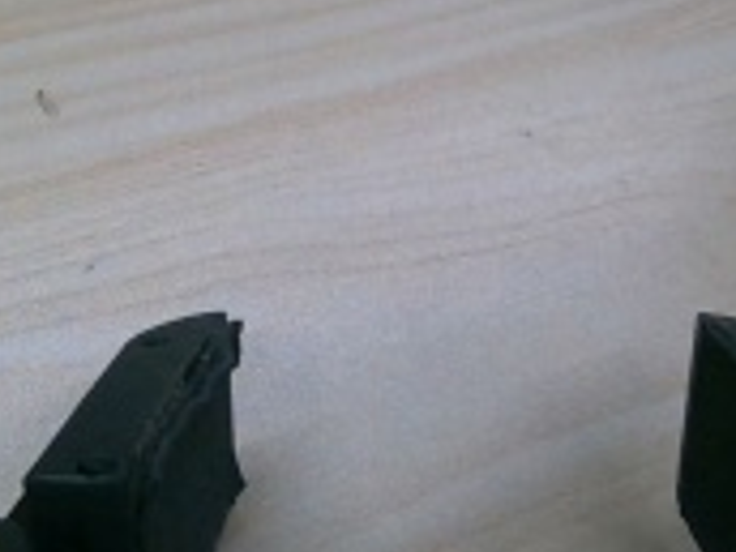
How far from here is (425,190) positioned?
134 mm

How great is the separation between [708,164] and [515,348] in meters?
0.044

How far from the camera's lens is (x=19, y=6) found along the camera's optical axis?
0.147 metres

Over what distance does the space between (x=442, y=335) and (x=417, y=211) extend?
0.78 inches

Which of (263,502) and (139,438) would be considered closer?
(139,438)

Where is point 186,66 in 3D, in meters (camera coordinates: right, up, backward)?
(-0.027, 0.031, -0.143)

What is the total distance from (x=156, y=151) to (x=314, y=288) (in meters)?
0.032

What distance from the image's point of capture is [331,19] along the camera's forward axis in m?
0.149

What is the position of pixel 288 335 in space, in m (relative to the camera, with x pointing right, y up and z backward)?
(-0.010, -0.008, -0.121)

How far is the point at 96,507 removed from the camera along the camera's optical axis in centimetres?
6.7

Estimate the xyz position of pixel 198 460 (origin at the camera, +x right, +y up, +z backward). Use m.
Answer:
(-0.015, -0.016, -0.082)

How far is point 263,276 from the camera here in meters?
0.126

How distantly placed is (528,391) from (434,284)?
2.0 centimetres

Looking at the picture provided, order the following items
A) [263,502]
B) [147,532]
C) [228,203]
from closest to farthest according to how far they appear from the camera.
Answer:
[147,532]
[263,502]
[228,203]

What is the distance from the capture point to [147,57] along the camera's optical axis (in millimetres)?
143

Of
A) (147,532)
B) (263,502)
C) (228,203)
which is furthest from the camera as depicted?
(228,203)

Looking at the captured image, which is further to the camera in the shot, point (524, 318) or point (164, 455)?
point (524, 318)

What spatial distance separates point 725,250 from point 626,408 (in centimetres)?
3.0

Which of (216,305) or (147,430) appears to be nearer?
(147,430)

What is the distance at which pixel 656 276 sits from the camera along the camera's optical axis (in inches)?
5.06

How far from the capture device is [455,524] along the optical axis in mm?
110

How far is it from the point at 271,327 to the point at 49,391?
29 millimetres

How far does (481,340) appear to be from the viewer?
12.3cm
